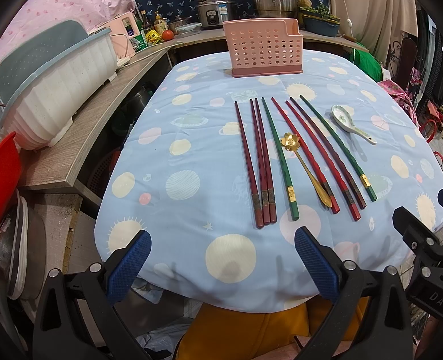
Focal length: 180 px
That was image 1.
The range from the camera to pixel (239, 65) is 35.7 cm.
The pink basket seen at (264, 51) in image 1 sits 31.6 cm from the camera.
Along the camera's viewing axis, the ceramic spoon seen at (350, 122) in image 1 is 23.1 cm out.
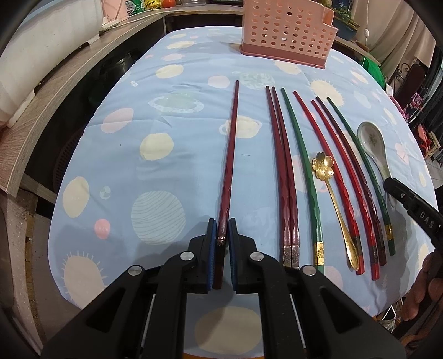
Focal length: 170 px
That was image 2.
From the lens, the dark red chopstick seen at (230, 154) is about 15.5 cm away.
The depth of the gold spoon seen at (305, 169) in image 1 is 20.9 cm.
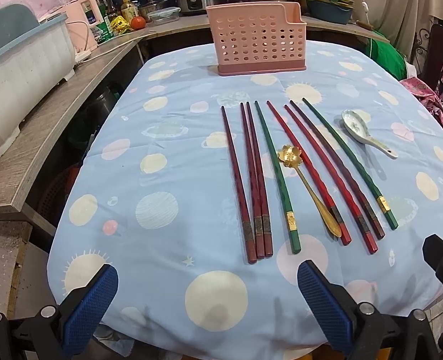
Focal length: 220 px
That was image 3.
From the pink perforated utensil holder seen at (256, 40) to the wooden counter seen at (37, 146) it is 41.1 cm.
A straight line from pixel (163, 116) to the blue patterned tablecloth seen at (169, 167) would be 12.0 cm long.
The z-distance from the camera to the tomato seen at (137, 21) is 81.2 cm.
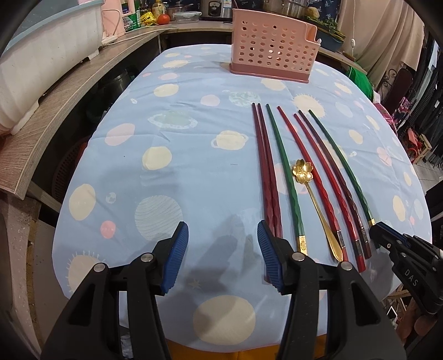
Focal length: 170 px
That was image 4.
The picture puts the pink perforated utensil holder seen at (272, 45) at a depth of 24.6 cm.
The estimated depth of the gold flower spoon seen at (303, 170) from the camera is 17.7 cm.
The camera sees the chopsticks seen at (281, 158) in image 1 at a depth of 22.0 cm.
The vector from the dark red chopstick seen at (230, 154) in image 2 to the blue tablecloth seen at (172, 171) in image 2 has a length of 5.5 cm.
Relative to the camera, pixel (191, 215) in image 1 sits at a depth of 20.2 cm.
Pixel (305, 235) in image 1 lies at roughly 9.5 cm from the camera.
